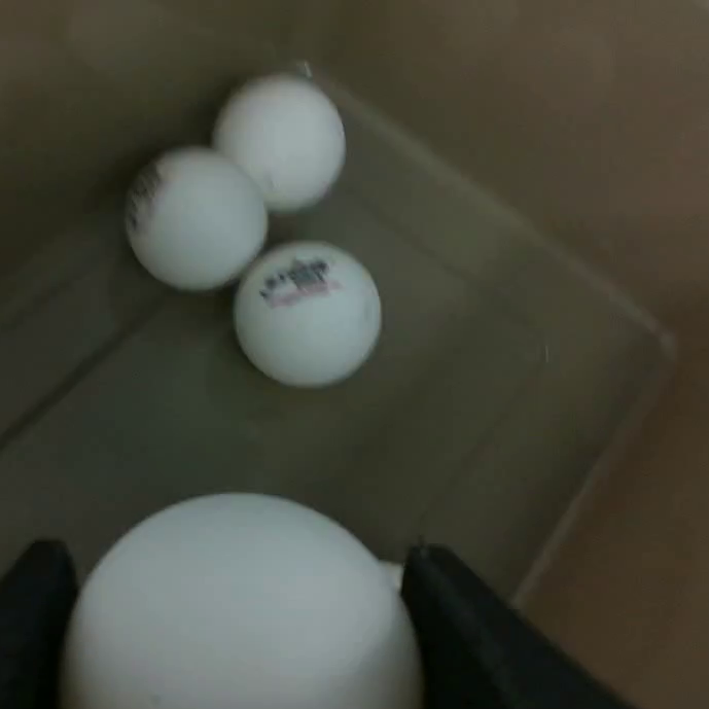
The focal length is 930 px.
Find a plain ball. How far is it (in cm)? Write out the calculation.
Pixel: (243, 634)
Endpoints: (71, 617), (409, 617)
Size in pixels = 409 - 71 = 338 px
Real size: about 3.8 cm
Distance from the camera = focal length * real size / size in pixels = 930 * 3.8 / 338 = 10.5 cm
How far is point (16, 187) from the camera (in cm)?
23.5
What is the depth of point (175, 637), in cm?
9.7
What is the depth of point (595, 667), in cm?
21.1
